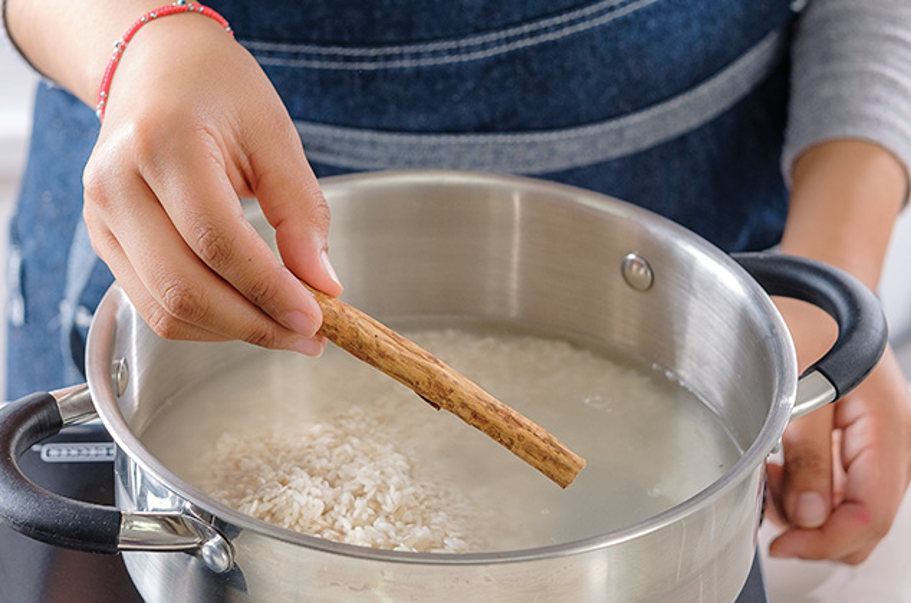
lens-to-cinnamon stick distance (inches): 22
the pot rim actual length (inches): 9
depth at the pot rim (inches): 19
